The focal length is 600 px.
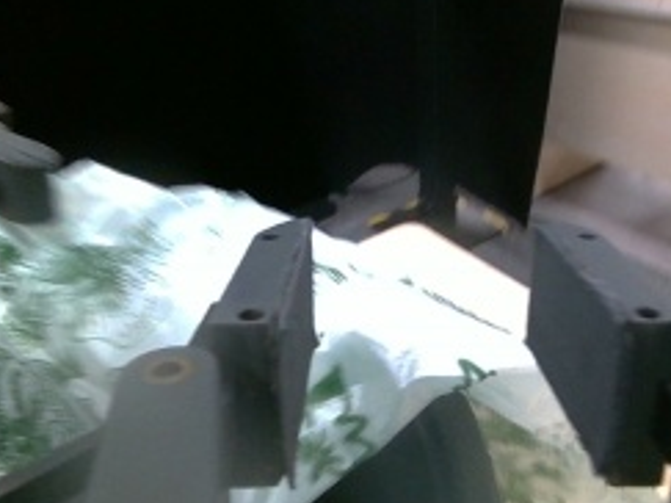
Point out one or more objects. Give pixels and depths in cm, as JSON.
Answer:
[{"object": "bag", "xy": [48, 341], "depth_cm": 20.0}]

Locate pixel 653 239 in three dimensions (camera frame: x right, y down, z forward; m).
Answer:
(0.960, -0.037, 1.752)

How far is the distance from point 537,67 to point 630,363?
1416 millimetres

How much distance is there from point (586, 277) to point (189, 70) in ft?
4.65

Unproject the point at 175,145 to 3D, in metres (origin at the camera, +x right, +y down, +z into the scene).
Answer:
(-0.383, -0.257, 1.458)

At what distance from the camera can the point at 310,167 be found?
1.75m

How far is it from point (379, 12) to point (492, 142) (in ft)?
1.55

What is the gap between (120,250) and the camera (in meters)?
0.21

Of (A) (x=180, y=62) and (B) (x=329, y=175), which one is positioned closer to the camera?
(A) (x=180, y=62)

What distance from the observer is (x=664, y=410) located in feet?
0.24

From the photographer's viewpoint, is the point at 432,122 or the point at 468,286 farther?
the point at 432,122

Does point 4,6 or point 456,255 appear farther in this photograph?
point 4,6

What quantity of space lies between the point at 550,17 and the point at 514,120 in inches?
11.03

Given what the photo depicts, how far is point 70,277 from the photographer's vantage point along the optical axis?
0.20 metres

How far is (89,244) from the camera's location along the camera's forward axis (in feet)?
0.69

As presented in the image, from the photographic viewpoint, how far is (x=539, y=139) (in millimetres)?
1435

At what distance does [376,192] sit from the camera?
6.672ft

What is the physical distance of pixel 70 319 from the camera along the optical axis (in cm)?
20.0
